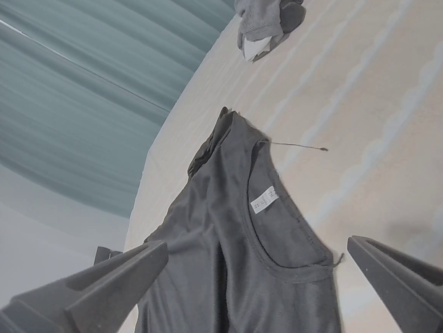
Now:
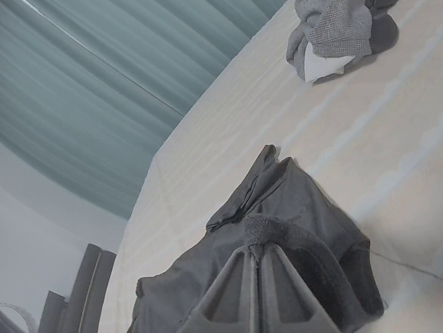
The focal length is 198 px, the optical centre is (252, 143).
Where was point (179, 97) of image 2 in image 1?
[163, 95]
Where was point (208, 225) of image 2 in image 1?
[188, 171]
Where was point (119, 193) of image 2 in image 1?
[120, 194]
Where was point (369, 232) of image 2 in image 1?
[271, 134]
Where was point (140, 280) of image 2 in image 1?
[146, 239]
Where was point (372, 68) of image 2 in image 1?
[285, 42]
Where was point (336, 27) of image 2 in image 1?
[254, 20]
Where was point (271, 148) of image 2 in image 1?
[225, 109]
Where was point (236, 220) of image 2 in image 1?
[206, 160]
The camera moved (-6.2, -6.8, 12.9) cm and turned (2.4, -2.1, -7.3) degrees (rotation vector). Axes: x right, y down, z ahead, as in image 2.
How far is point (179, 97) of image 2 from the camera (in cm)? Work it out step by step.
In image 1: (163, 95)
Lens distortion: too large to triangulate
Depth by eye ≈ 145.6 cm
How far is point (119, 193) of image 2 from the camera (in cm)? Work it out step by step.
In image 1: (120, 194)
Lens distortion: too large to triangulate
Depth by eye ≈ 187.1 cm
